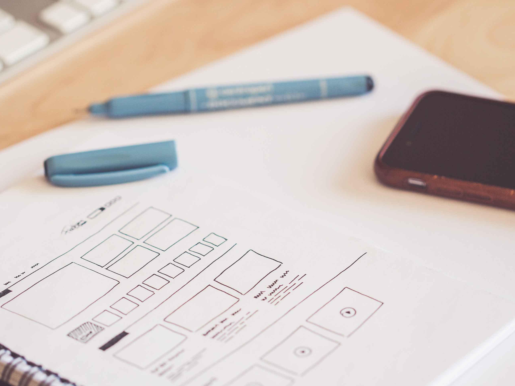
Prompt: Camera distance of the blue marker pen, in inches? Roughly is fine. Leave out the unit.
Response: 20

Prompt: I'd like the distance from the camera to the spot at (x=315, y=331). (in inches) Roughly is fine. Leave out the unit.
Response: 16

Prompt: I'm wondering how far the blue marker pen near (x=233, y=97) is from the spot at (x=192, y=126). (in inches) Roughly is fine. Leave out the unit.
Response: 1

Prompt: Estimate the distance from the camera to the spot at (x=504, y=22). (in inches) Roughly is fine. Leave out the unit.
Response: 22

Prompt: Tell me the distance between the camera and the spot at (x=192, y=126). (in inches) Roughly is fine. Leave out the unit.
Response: 20

